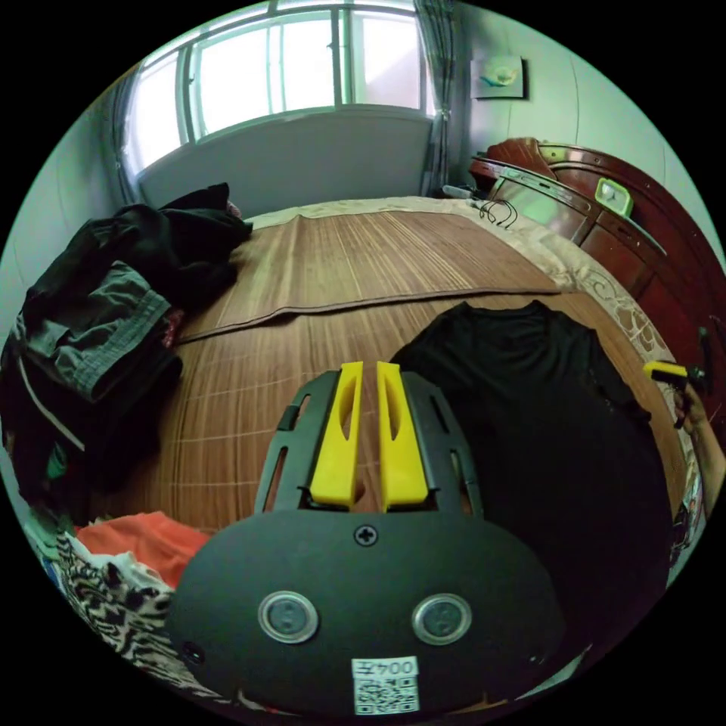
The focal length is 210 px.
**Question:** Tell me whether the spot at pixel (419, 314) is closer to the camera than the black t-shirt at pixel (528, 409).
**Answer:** no

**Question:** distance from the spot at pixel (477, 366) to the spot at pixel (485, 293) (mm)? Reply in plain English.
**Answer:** The direct distance between the spot at pixel (477, 366) and the spot at pixel (485, 293) works out to 239 millimeters.

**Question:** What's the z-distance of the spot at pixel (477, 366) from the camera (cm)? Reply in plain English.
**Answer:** The spot at pixel (477, 366) has a depth from the camera of 31.7 centimeters.

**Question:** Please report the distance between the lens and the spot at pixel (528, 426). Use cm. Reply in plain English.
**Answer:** The spot at pixel (528, 426) has a depth from the camera of 25.5 centimeters.

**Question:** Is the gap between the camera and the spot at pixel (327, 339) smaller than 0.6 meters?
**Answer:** yes

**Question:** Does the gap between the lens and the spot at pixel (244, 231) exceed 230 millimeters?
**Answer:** yes

